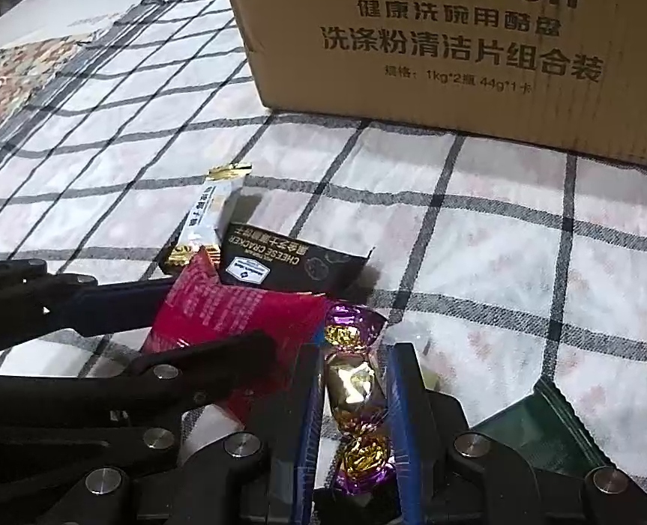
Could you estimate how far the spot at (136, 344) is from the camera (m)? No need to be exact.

Roughly 0.19 m

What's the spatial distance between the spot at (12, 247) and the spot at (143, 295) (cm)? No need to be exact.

Roughly 16 cm

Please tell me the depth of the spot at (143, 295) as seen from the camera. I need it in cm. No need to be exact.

Roughly 16 cm

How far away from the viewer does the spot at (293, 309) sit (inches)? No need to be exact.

Roughly 6 in

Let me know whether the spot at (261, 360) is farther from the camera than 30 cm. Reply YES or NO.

NO

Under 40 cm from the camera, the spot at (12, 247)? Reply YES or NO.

YES

